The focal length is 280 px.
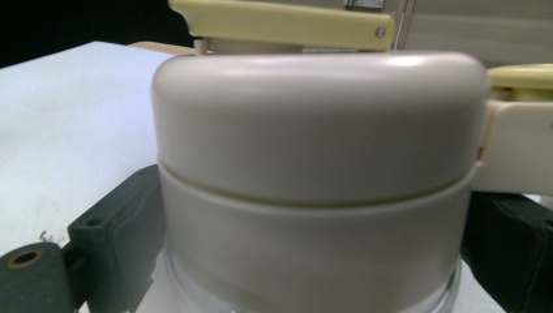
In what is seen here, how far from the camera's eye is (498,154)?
66 millimetres

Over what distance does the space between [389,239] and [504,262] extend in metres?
0.035

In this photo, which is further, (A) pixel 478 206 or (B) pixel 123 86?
(B) pixel 123 86

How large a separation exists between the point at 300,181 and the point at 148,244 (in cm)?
4.4

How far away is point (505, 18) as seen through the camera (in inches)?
43.83

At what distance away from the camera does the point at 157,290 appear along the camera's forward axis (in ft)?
0.456

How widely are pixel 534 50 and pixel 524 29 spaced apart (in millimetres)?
98

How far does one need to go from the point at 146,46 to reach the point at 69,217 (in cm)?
49.1

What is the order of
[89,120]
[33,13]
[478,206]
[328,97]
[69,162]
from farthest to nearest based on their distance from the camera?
[33,13]
[89,120]
[69,162]
[478,206]
[328,97]

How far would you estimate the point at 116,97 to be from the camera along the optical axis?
328 mm

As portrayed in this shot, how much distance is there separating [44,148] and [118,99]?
0.097 m

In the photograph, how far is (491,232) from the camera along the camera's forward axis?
7.0 cm

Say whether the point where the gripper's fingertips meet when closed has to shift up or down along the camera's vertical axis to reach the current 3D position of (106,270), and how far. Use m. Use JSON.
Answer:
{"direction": "down", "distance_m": 0.018}

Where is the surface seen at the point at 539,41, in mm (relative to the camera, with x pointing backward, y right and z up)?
(-1113, 1037, 453)

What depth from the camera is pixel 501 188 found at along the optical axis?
0.226 ft

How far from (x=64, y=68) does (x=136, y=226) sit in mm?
469

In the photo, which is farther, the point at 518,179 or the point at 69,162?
the point at 69,162

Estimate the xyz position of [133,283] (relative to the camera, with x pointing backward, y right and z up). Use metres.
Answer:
(-0.067, -0.034, -0.030)

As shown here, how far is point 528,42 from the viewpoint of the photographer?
3.698 ft

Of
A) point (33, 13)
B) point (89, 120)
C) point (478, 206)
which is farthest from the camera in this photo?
point (33, 13)

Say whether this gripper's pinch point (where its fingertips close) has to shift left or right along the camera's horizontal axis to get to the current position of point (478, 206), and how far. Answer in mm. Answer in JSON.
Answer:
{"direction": "right", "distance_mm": 43}

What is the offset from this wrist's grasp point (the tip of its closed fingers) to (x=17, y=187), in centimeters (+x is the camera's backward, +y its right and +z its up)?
(-9.5, -19.9, -1.6)

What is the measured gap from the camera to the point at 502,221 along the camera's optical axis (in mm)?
66

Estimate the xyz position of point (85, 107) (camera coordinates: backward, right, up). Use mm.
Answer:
(-310, -210, 53)

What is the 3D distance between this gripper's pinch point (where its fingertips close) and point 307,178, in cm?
5.9

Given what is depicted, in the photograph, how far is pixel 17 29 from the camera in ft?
2.244

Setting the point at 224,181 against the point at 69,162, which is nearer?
the point at 224,181
